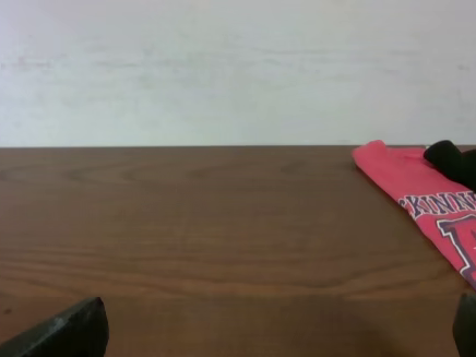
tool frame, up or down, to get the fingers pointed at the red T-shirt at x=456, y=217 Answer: down
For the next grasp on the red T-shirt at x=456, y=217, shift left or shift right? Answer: right
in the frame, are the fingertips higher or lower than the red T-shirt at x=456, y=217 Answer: lower
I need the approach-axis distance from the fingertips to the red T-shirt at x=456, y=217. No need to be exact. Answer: about 29 centimeters
